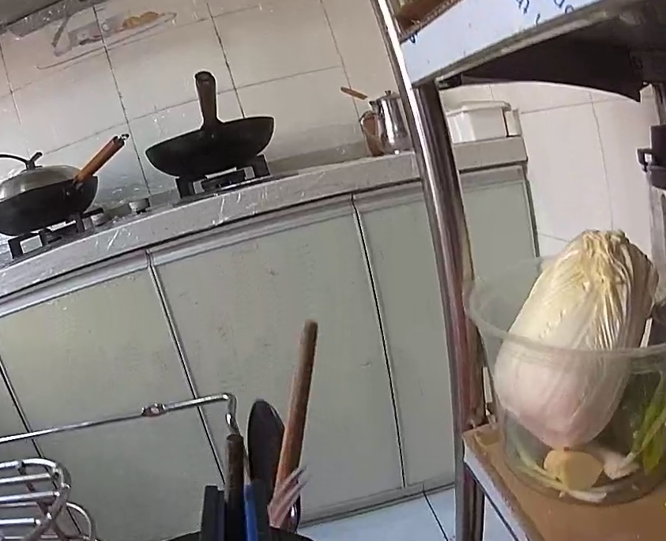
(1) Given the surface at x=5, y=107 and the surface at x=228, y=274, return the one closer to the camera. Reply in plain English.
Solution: The surface at x=228, y=274 is the nearer one.
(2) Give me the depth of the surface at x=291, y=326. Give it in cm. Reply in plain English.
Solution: 92.2 centimetres from the camera.
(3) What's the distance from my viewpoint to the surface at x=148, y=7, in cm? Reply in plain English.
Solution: About 125.7 centimetres from the camera.
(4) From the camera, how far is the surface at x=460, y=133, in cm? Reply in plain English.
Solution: About 97.9 centimetres.
